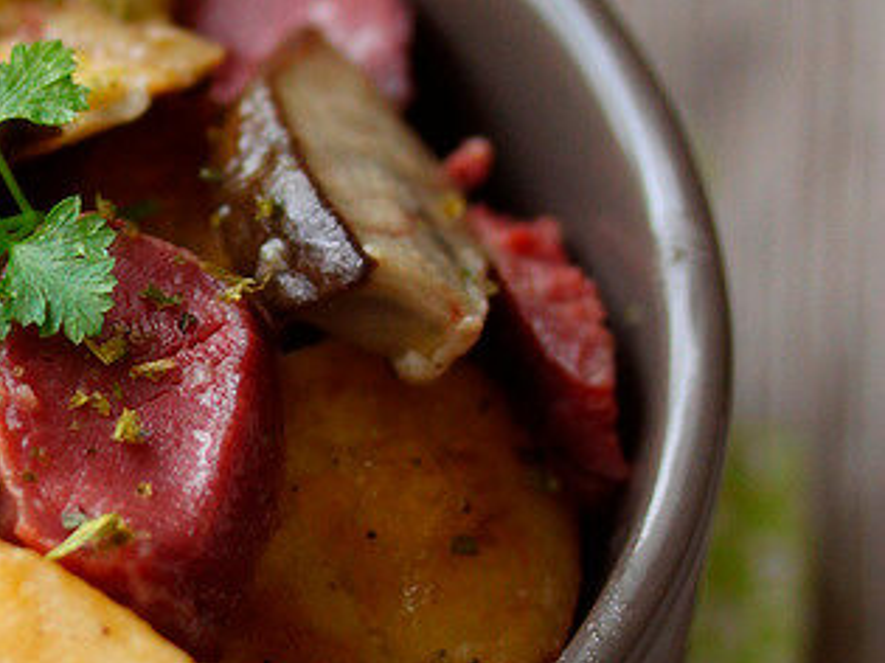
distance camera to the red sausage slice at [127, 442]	349 millimeters.
